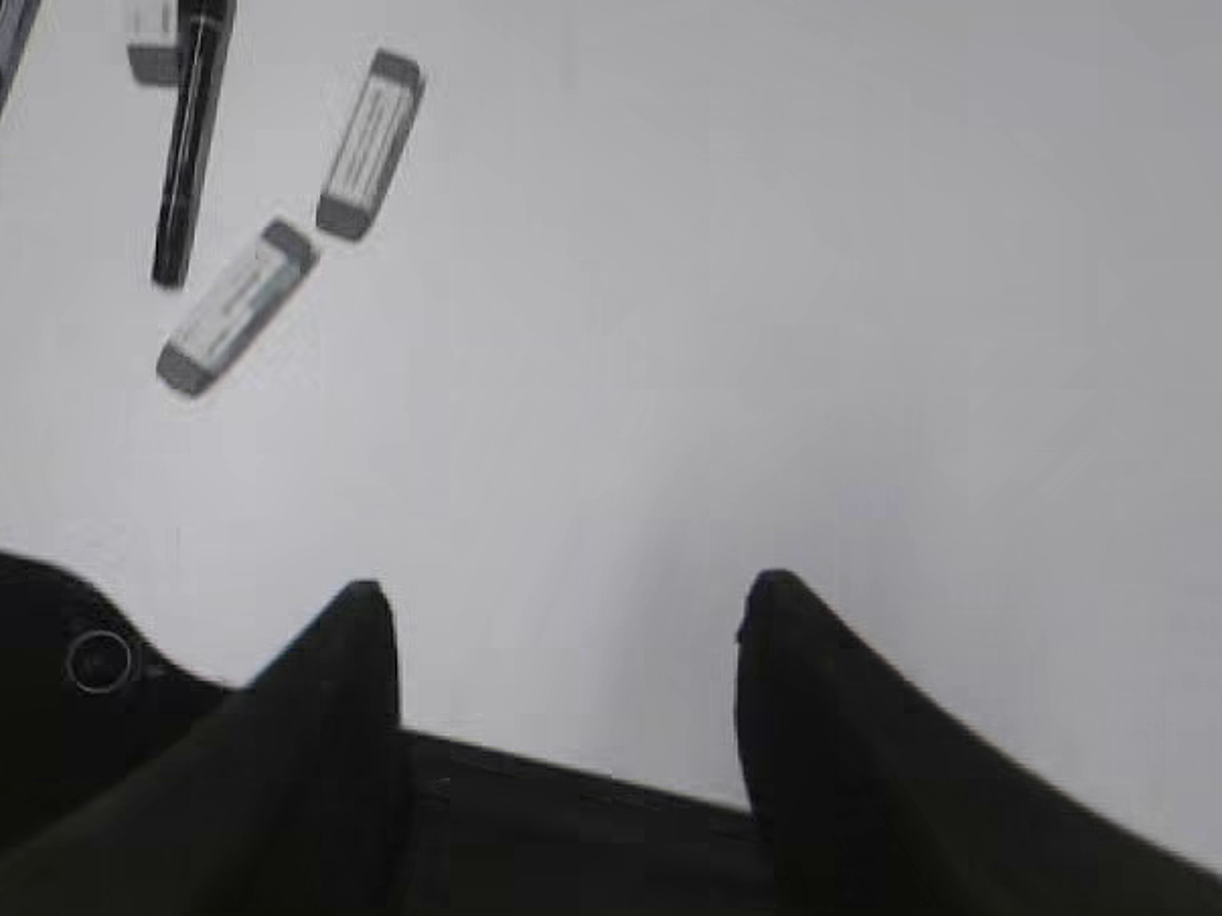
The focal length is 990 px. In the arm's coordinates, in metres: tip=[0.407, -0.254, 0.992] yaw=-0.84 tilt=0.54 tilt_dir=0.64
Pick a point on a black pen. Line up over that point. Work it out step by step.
Black pen: pixel (1, 49)
Spot straight below the gripper: (529, 600)
Gap right in the picture ≈ -0.161 m
Gap up in the picture ≈ 0.169 m
Picture right, in the arm's axes = (cos(yaw), sin(yaw)) = (cos(-0.84), sin(-0.84)) = (0.667, -0.745)
Picture up, in the arm's axes = (-sin(yaw), cos(yaw)) = (0.745, 0.667)
Move = gap right × picture right + gap up × picture up = -0.161 × (0.667, -0.745) + 0.169 × (0.745, 0.667) = (0.019, 0.233) m
Target = tip + move = (0.407, -0.254) + (0.019, 0.233) = (0.426, -0.021) m
Length of the move = √(0.019² + 0.233²) = 0.234 m
Already lined up (within 0.02 m)? 0.234 ≥ 0.02, so no
